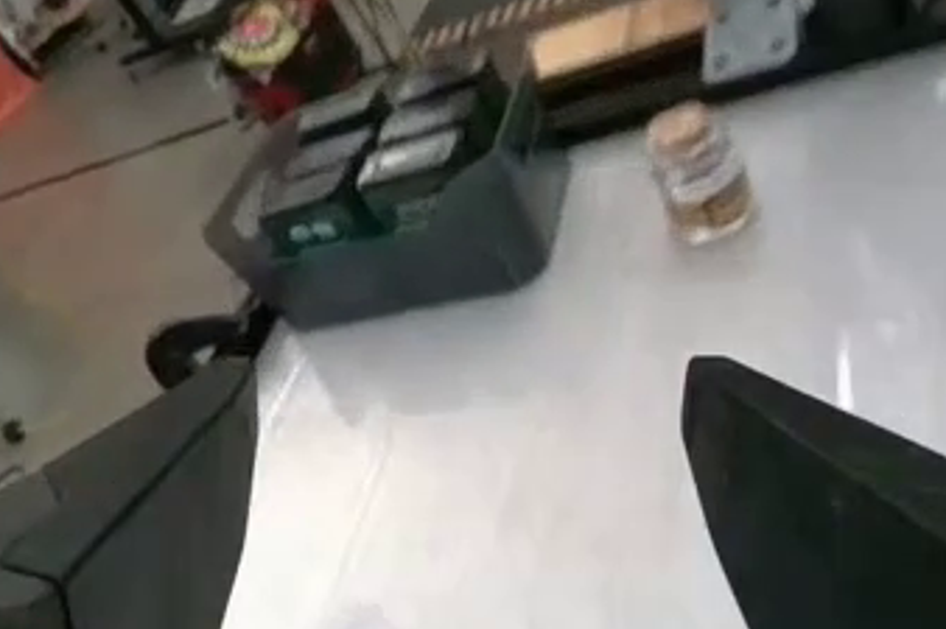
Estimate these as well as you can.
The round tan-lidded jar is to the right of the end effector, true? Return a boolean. True
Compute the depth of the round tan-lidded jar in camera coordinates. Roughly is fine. 42 centimeters
